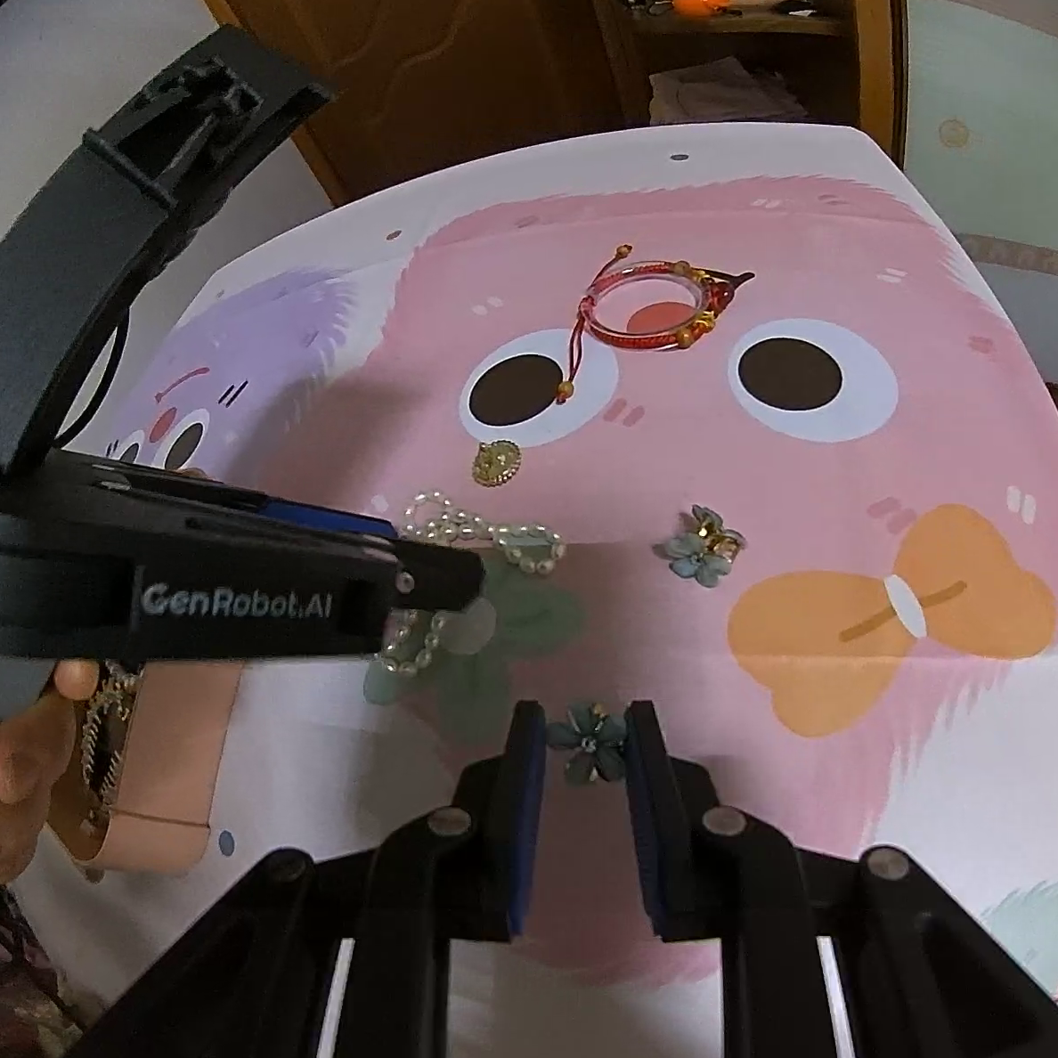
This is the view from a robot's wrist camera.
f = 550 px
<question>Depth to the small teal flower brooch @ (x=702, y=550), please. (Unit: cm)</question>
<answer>Around 16.9 centimeters</answer>
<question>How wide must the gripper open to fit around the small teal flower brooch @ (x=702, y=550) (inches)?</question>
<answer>Around 0.8 inches</answer>
